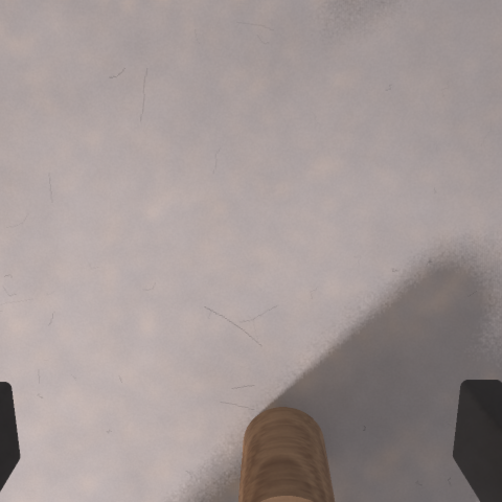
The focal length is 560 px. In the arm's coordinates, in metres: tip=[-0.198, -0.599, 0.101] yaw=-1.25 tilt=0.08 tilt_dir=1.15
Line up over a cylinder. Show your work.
Cylinder: pixel (284, 459)
Where the gripper would land: (248, 306)
Error right in the picture ≈ 0.012 m
Error up in the picture ≈ -0.038 m
Picture right, in the arm's axes = (cos(yaw), sin(yaw)) = (cos(-1.25), sin(-1.25)) = (0.315, -0.949)
Picture up, in the arm's axes = (-sin(yaw), cos(yaw)) = (0.949, 0.315)
Move = error right × picture right + error up × picture up = 0.012 × (0.315, -0.949) + (-0.038) × (0.949, 0.315) = (-0.032, -0.023) m
Target = tip + move = (-0.198, -0.599) + (-0.032, -0.023) = (-0.230, -0.622) m
Distance to move = √((-0.032)² + (-0.023)²) = 0.039 m
Lined up to begin with (within 0.02 m)? 0.039 ≥ 0.02, so no
